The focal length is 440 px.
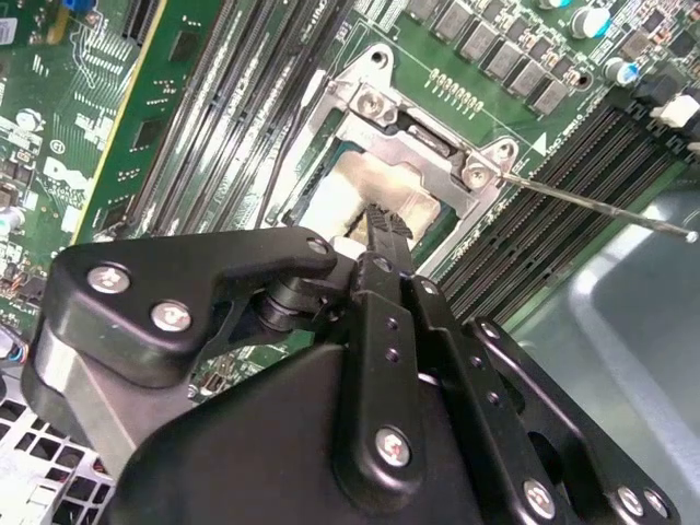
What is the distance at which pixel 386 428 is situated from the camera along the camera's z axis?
0.065 m

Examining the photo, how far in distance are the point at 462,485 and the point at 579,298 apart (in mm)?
137

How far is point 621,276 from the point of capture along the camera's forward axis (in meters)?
0.171

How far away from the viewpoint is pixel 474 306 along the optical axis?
19.2cm

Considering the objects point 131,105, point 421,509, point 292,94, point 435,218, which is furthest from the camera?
point 435,218

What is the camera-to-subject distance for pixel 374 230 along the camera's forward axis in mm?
148

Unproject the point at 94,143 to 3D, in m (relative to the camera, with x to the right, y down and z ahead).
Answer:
(-0.092, -0.043, 0.157)

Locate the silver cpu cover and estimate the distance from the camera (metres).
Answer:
[421, 136], 0.150 metres

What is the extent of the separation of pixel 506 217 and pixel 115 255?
5.37 inches

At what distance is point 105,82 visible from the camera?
0.145 m

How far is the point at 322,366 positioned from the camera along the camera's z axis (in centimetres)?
8.0

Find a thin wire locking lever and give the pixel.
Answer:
[613,211]

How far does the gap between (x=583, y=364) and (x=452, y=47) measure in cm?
12.4

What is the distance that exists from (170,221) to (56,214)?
0.047 metres

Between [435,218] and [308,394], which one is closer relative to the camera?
[308,394]

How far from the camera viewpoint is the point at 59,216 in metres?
0.172

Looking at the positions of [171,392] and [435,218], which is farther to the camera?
[435,218]

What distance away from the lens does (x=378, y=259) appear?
0.419ft

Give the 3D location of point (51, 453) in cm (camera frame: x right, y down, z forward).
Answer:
(-15.9, 10.4, 23.1)
